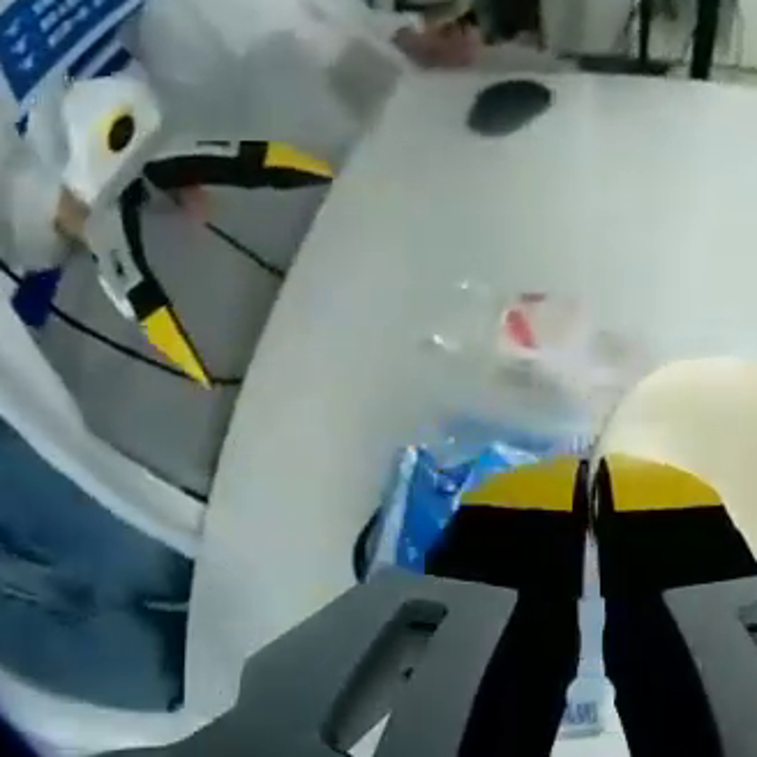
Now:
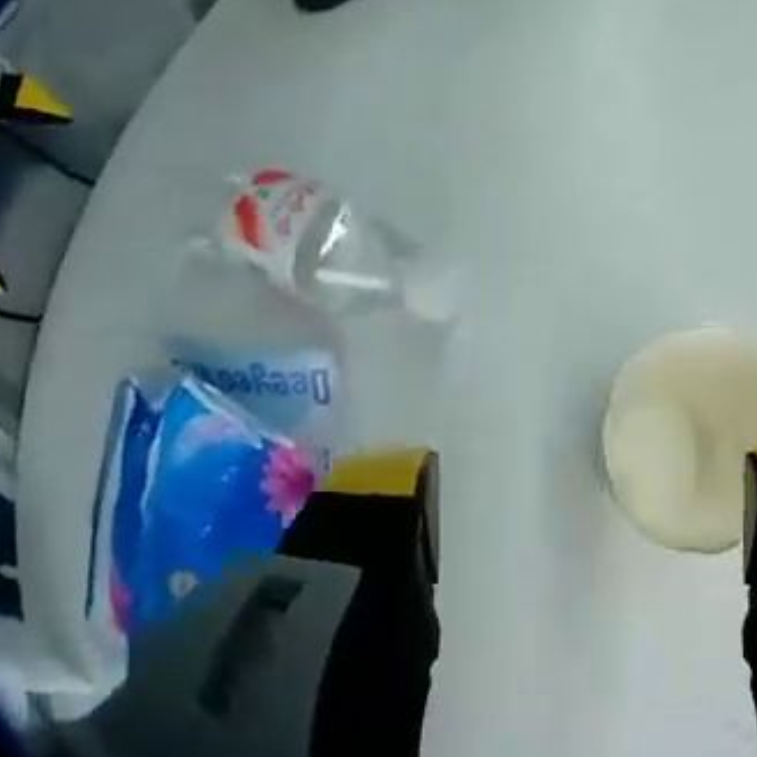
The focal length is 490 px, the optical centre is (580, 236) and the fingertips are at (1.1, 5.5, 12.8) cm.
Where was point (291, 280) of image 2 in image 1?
[556, 369]
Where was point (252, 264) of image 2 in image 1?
[523, 359]
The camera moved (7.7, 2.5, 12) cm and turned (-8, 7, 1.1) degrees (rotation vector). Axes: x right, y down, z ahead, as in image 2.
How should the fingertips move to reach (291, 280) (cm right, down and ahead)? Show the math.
Same point in image 1: (556, 369)
Lens distortion: too large to triangulate
Depth ≈ 18.4 cm
Right of the camera ≈ -12.4 cm
Down from the camera ≈ 1.9 cm
From the fingertips = (right, down, depth) − fingertips = (-12.4, 1.9, 18.4) − (1.1, 5.5, 12.8) = (-13.5, -3.6, 5.6) cm
If I closed now, would that point be between the fingertips? no
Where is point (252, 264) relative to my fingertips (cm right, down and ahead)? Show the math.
Same point in image 1: (523, 359)
Lens distortion: too large to triangulate
Depth ≈ 18.5 cm
Right of the camera ≈ -14.8 cm
Down from the camera ≈ 1.2 cm
From the fingertips = (right, down, depth) − fingertips = (-14.8, 1.2, 18.5) − (1.1, 5.5, 12.8) = (-15.9, -4.3, 5.7) cm
If I closed now, would that point be between the fingertips? no
